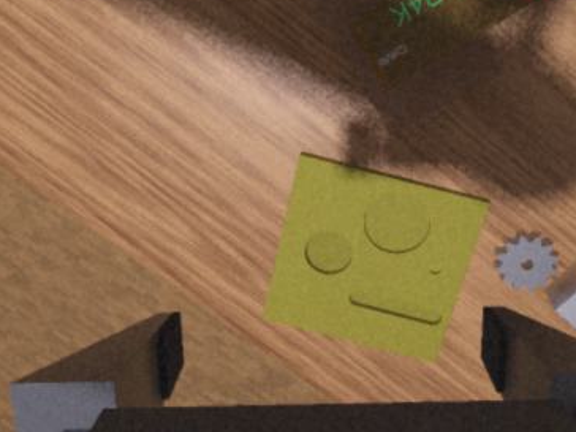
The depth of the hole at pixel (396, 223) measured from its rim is 0.004 m.
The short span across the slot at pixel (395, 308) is 0.012 m.
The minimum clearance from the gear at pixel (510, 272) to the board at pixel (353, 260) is 0.016 m.
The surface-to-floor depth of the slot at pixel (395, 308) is 0.005 m.
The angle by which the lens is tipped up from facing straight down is 23 degrees.
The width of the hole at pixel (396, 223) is 0.046 m.
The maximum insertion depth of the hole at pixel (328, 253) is 0.006 m.
